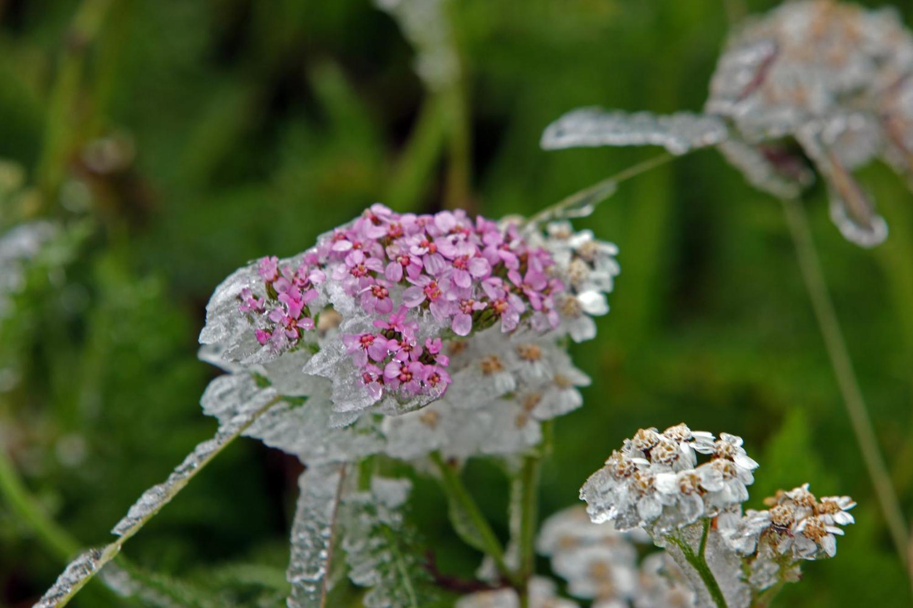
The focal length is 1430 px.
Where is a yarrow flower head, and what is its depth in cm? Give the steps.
Pixel: (419, 328)
Endpoints: (203, 342), (605, 309)
Span in the image = sqrt((605 - 203)**2 + (342 - 309)**2) = 403 px
True span ~ 5.7 cm
Distance = focal length * true span / span in the image = 1430 * 5.7 / 403 = 20.2 cm
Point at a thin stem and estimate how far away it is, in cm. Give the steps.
Pixel: (161, 502)
Endpoints: (55, 604), (280, 396)
Span in the image = sqrt((280 - 55)**2 + (604 - 396)**2) = 306 px
True span ~ 4.2 cm
Distance = focal length * true span / span in the image = 1430 * 4.2 / 306 = 19.6 cm
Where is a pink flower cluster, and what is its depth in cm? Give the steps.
Pixel: (403, 283)
Endpoints: (239, 308), (557, 280)
Span in the image = sqrt((557 - 239)**2 + (308 - 280)**2) = 319 px
True span ~ 4.4 cm
Distance = focal length * true span / span in the image = 1430 * 4.4 / 319 = 19.7 cm
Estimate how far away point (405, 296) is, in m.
0.194
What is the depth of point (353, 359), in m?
0.191
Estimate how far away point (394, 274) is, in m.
0.194
